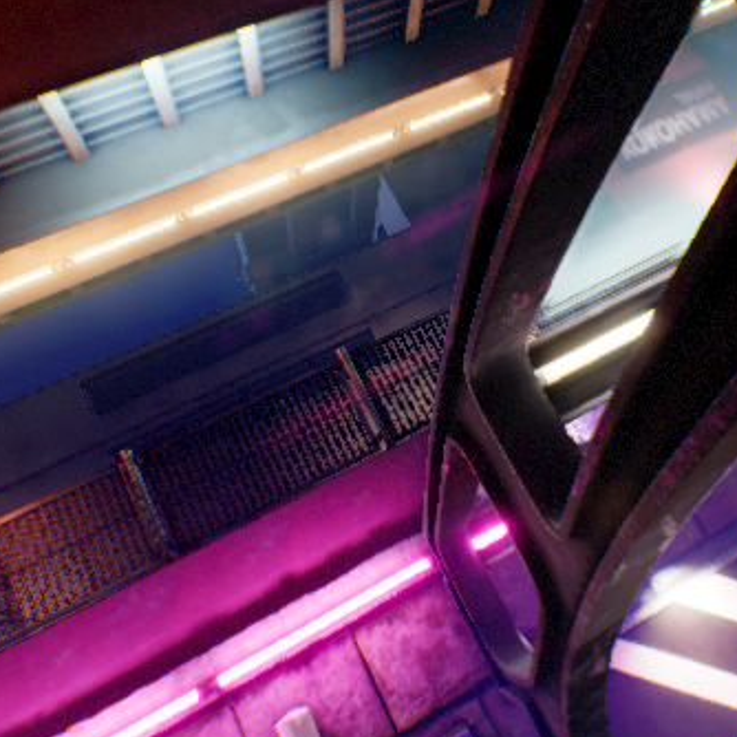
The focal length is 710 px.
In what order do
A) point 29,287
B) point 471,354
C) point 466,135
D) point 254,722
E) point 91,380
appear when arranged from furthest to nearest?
1. point 91,380
2. point 466,135
3. point 29,287
4. point 254,722
5. point 471,354

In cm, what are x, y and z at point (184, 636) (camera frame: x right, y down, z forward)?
(-167, 243, 686)

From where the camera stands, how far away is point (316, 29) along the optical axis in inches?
528

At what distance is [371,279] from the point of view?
30235mm

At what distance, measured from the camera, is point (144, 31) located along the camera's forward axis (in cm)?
961

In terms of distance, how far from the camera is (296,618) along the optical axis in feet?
22.1

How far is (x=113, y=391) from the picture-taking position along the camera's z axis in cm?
2955

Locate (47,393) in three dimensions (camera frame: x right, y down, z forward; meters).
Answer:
(-12.32, 0.83, 28.33)

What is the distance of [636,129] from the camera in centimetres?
3299

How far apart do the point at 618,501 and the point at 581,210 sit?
3.21 feet

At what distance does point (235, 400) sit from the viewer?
2966cm

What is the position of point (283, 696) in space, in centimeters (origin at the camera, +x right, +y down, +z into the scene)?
(-74, 291, 671)

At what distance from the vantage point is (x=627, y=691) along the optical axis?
673cm

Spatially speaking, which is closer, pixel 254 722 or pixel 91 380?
pixel 254 722

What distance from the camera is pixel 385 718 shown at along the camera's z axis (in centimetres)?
669

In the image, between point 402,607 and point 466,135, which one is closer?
point 402,607

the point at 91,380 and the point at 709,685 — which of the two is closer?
the point at 709,685

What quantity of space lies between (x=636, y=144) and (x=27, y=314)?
28.6 m

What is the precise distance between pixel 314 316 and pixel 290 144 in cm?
1721

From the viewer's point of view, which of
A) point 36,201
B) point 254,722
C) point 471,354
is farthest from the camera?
point 36,201

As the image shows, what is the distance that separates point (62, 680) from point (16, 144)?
958 centimetres

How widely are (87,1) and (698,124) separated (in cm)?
3249

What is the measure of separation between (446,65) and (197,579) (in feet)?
38.2
